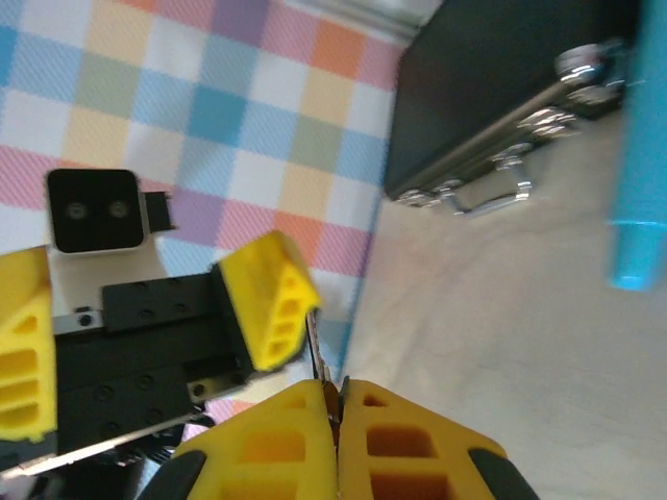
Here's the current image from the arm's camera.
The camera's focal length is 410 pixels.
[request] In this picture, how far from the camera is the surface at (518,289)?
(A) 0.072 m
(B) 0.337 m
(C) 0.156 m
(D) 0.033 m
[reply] B
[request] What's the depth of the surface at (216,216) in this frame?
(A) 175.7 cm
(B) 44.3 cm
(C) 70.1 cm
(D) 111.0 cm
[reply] C
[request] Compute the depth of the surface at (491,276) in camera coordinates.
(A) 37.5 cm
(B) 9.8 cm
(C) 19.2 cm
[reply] A
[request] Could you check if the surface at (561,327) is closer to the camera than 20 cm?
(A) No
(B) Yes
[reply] A
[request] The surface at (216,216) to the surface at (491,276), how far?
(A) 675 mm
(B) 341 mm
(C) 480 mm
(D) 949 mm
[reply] C
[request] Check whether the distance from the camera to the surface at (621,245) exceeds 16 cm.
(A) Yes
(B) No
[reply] A
